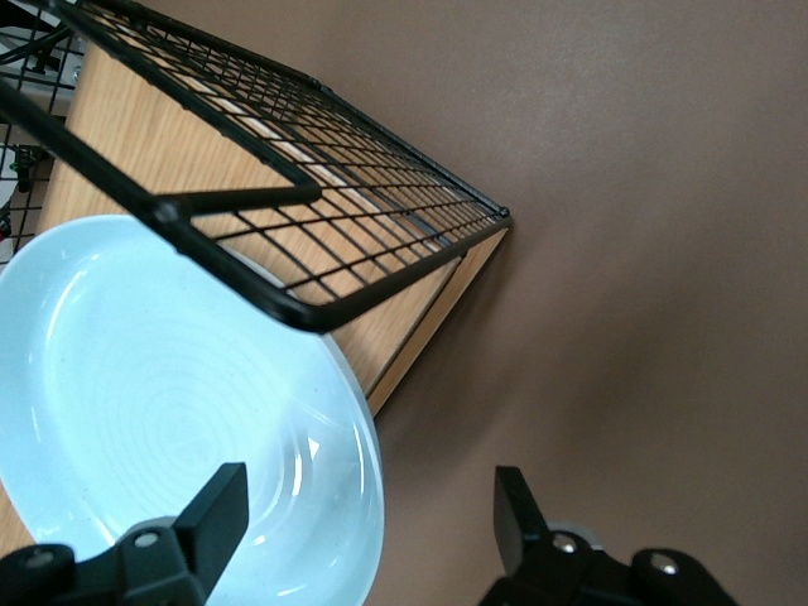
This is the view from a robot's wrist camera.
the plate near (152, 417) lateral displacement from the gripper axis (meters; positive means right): -0.095
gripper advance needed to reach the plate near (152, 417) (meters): 0.041
